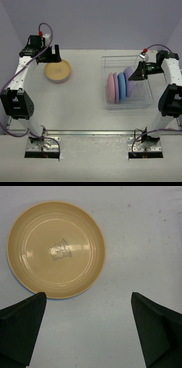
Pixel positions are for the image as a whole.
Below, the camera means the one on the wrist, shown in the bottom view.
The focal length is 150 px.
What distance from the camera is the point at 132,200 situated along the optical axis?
373 mm

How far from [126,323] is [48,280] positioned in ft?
0.76

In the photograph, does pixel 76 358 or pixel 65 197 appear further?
pixel 76 358

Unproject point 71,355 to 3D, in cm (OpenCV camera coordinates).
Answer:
(-4.9, 19.9, 37.2)

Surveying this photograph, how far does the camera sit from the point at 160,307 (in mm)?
101

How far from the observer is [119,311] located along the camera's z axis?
0.39 meters

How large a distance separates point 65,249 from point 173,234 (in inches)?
11.58

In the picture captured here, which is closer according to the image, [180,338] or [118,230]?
[180,338]

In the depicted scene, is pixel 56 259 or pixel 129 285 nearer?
pixel 56 259

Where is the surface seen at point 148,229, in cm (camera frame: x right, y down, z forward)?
(14.9, -12.3, 38.4)

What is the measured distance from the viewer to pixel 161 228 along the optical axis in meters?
0.39

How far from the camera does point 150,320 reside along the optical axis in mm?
101

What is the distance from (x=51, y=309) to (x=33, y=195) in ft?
0.86

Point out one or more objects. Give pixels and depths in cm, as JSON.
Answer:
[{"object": "cream-yellow round plate", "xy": [56, 249], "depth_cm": 33.4}]

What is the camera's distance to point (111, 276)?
1.233 ft

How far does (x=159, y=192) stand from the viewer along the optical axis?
38.3cm

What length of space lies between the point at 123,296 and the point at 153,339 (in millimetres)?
292

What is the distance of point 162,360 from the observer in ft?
0.27
